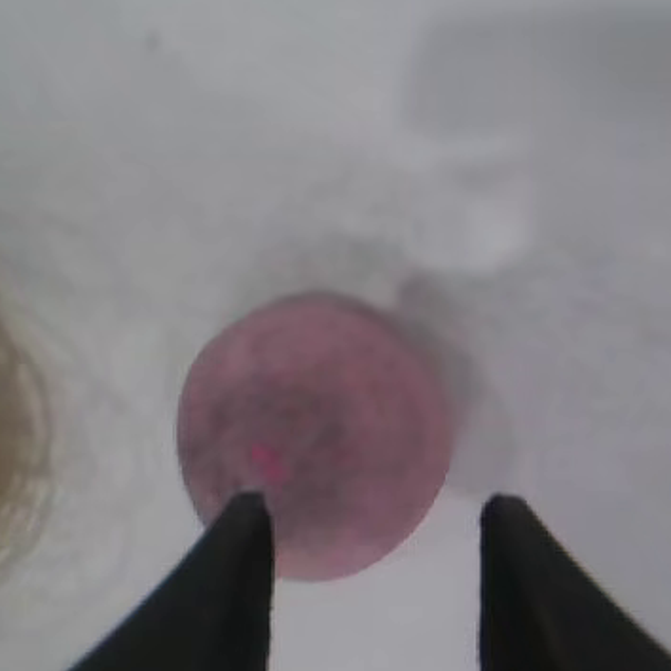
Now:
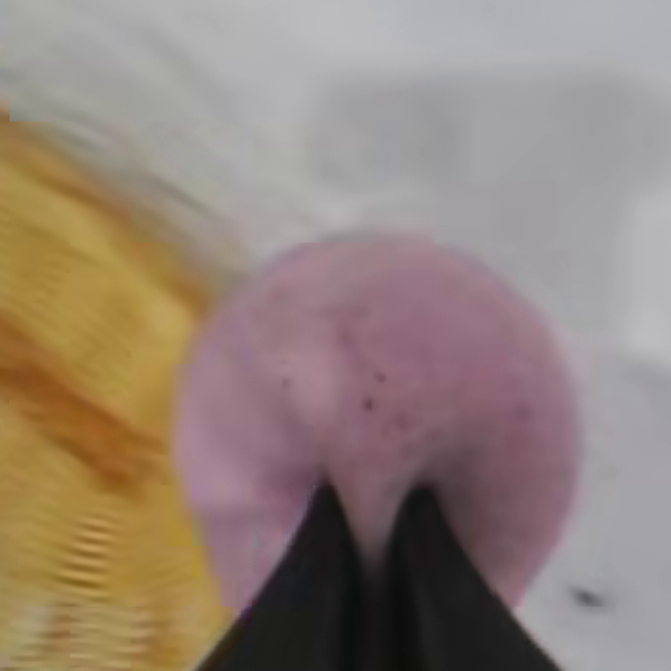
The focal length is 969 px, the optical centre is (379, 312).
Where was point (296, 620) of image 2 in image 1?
on the gripper
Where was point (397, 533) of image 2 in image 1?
on the gripper
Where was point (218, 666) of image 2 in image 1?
on the gripper
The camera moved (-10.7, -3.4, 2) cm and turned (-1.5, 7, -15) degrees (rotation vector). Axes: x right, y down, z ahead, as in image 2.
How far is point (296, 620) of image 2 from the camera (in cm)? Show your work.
Same point in image 1: it moves with the camera, so can't triangulate
Depth by eye ≈ 8.9 cm
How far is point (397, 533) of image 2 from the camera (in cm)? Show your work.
Same point in image 1: it moves with the camera, so can't triangulate
Depth by eye ≈ 10.8 cm
